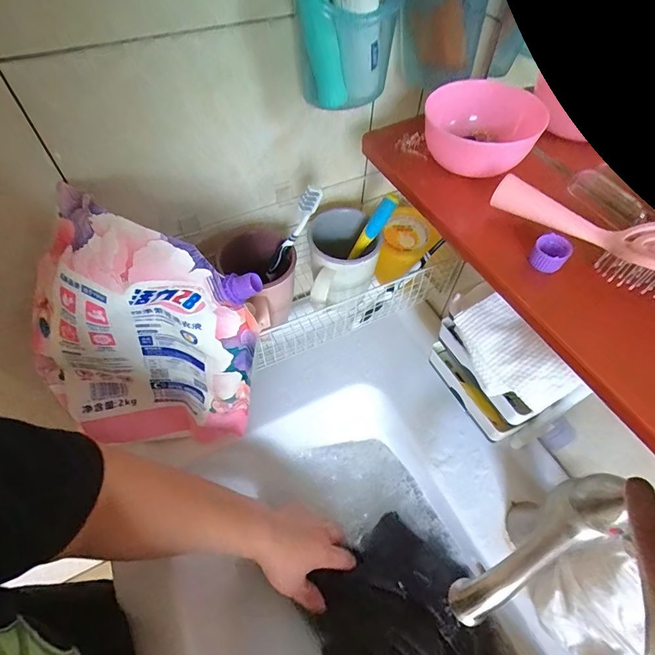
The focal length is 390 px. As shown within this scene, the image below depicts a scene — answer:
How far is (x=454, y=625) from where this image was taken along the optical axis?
1.405ft

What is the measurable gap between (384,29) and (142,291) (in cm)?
26.7

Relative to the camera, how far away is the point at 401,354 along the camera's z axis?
0.518 meters

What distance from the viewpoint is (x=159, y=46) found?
11.29 inches

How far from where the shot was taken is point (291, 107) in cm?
36.3

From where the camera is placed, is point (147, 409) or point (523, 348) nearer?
point (523, 348)

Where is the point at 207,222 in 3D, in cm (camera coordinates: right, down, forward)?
(-13.1, -11.4, 42.4)

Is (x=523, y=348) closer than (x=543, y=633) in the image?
Yes

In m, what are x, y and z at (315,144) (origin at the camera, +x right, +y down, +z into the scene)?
(-0.013, -0.191, 0.408)

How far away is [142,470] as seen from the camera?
31.6cm

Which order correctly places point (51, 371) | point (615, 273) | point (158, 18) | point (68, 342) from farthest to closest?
point (51, 371) → point (68, 342) → point (158, 18) → point (615, 273)

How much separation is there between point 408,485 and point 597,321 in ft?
1.144

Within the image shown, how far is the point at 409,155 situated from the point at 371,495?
40.3 centimetres

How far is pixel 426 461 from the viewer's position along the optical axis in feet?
1.551

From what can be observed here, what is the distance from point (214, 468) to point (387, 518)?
0.227 m

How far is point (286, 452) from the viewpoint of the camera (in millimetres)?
515

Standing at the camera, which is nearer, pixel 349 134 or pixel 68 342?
pixel 68 342

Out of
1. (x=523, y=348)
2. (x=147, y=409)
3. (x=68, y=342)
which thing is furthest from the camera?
(x=147, y=409)

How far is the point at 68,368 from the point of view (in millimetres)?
391

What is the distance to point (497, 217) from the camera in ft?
0.930

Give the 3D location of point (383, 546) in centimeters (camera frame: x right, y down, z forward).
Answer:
(6.9, 26.9, 48.0)

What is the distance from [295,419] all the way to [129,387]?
20.2 centimetres

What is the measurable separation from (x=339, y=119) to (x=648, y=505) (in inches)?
16.27
